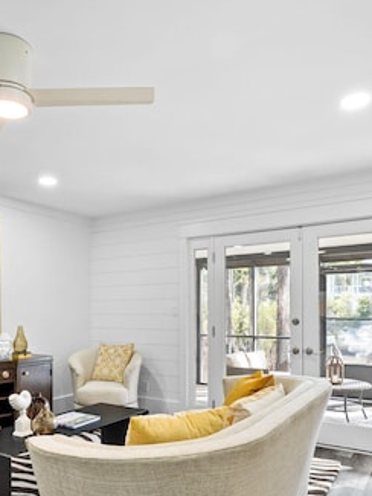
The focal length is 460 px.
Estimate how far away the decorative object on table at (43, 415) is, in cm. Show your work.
Edges: (37, 395), (46, 434)
Physical size ≈ 24.6 cm
Size in the image = √((46 - 37)² + (434 - 395)²) = 40 px
Distance = focal length × physical size / size in the image = 460 × 24.6 / 40 = 282.9 cm
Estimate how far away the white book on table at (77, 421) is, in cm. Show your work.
Edges: (57, 415), (97, 421)
Physical size ≈ 28.2 cm
Size in the image = √((97 - 57)² + (421 - 415)²) = 40 px
Distance = focal length × physical size / size in the image = 460 × 28.2 / 40 = 324.3 cm
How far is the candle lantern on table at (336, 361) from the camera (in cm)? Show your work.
Edges: (335, 343), (334, 385)
Physical size ≈ 37.4 cm
Size in the image = √((335 - 334)² + (385 - 343)²) = 42 px
Distance = focal length × physical size / size in the image = 460 × 37.4 / 42 = 409.6 cm
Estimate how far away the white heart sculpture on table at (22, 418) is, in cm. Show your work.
Edges: (19, 392), (24, 437)
Physical size ≈ 28.6 cm
Size in the image = √((24 - 19)² + (437 - 392)²) = 45 px
Distance = focal length × physical size / size in the image = 460 × 28.6 / 45 = 292.4 cm
